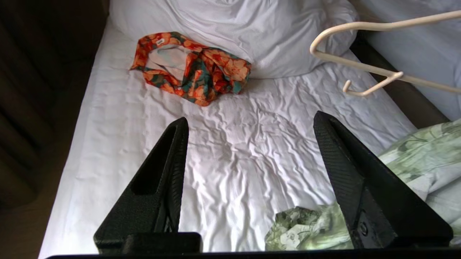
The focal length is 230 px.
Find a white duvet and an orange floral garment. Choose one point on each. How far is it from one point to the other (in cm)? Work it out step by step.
White duvet: at (256, 175), depth ~ 66.1 cm
Orange floral garment: at (216, 71), depth ~ 80.0 cm
Gap across the image ~ 35.4 cm
Depth gap = 80.0 - 66.1 = 13.9 cm
Distance = sqrt(gap across the image**2 + depth gap**2) = sqrt(35.4**2 + 13.9**2) = 38.0 cm
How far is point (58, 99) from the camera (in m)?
1.537
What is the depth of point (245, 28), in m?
0.827
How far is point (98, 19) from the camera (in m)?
1.552
